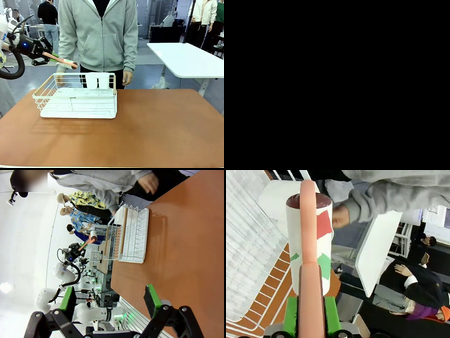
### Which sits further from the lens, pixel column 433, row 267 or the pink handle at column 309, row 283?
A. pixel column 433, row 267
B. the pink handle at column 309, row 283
A

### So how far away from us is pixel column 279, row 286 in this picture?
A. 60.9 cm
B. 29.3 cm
A

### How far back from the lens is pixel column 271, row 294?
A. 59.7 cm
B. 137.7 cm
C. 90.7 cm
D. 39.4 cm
A

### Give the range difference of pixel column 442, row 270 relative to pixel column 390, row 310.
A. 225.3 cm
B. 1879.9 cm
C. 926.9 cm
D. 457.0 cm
A

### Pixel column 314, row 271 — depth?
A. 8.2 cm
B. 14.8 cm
B

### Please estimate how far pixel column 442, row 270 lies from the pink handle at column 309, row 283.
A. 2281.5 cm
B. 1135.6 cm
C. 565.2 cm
C

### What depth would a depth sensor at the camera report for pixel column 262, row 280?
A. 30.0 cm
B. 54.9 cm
B

